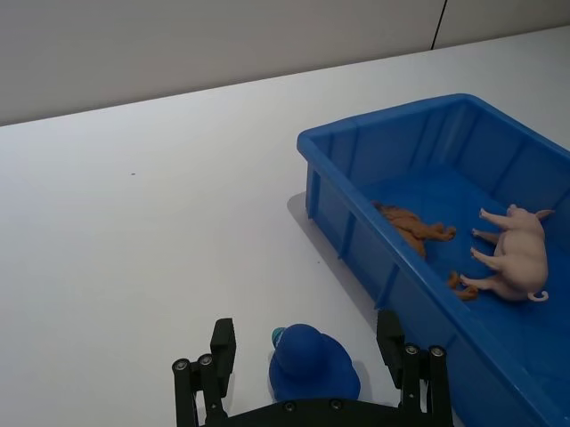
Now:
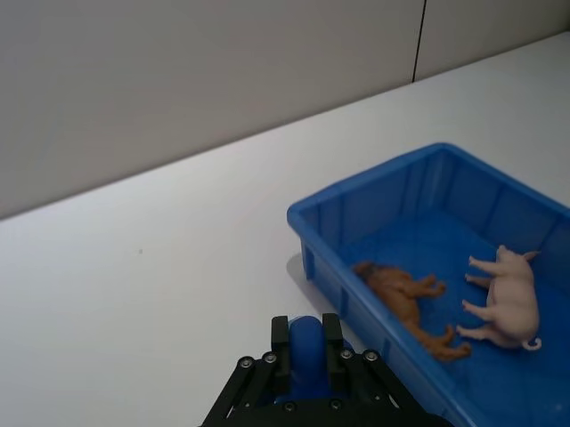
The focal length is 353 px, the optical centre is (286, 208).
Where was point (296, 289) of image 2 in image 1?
[296, 226]
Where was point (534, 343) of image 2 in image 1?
[541, 295]
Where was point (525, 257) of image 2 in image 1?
[537, 216]
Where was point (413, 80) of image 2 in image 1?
[432, 48]
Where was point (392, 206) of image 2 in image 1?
[404, 155]
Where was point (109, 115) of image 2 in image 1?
[111, 30]
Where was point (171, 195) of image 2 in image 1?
[171, 125]
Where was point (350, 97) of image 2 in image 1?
[366, 55]
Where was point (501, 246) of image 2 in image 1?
[512, 205]
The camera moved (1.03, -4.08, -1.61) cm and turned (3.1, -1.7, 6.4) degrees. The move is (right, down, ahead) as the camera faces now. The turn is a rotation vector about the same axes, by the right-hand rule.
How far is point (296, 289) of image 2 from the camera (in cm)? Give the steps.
Same point in image 1: (296, 226)
Lens distortion: small
With the camera's turn undone = (296, 226) rotated by (-3.1, 1.7, -6.4) degrees = (310, 243)
Disparity in y = 243 − 289 = -46 px
Pixels from centre = 243 − 208 = 35 px
Depth = (focal length × move down − pixels from centre × move ahead) ÷ disparity = (353 × (-4.08) − 35 × (-1.61)) ÷ (-46) = (-1440.24 − (-56.35)) ÷ (-46) = -1383.89 ÷ (-46) = 30.1 cm
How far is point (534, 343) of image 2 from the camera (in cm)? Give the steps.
Same point in image 1: (541, 295)
Lens distortion: small
With the camera's turn undone = (541, 295) rotated by (-3.1, 1.7, -6.4) degrees = (570, 287)
Disparity in y = 287 − 343 = -56 px
Pixels from centre = 287 − 208 = 79 px
Depth = (focal length × move down − pixels from centre × move ahead) ÷ disparity = (353 × (-4.08) − 79 × (-1.61)) ÷ (-56) = (-1440.24 − (-127.19)) ÷ (-56) = -1313.05 ÷ (-56) = 23.4 cm
